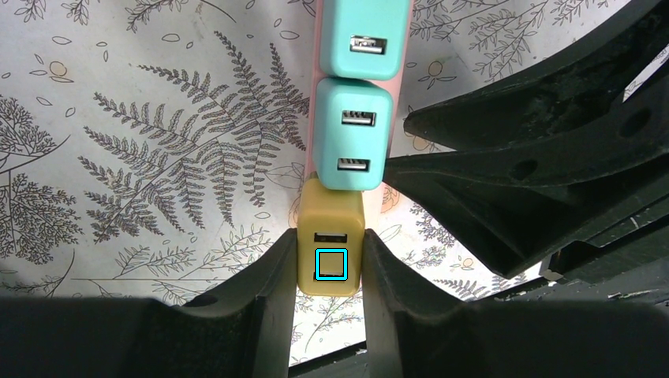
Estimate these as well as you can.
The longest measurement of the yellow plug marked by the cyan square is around four centimetres.
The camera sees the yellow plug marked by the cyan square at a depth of thirteen centimetres.
